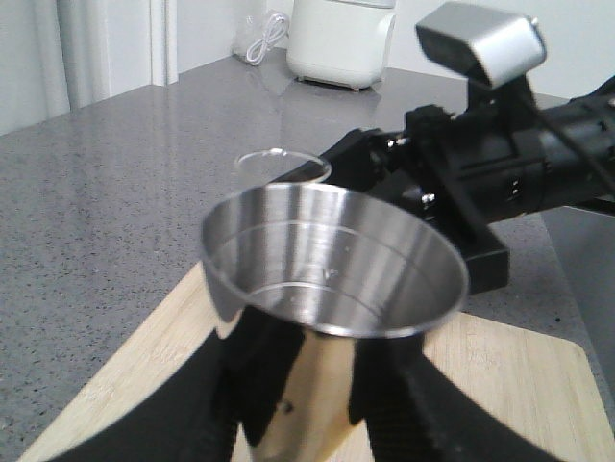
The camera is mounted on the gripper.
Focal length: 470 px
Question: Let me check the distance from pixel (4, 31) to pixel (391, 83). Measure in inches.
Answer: Roughly 31.0 in in a straight line.

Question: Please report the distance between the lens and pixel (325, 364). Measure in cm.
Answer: The camera is 6.9 cm from pixel (325, 364).

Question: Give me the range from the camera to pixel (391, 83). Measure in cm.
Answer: Depth: 110.5 cm.

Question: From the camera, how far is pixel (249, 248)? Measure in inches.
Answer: Pixel (249, 248) sits about 3.8 in away.

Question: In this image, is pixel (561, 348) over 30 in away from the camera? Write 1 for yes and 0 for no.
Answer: 0

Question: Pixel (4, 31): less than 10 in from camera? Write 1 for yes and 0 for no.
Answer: 0

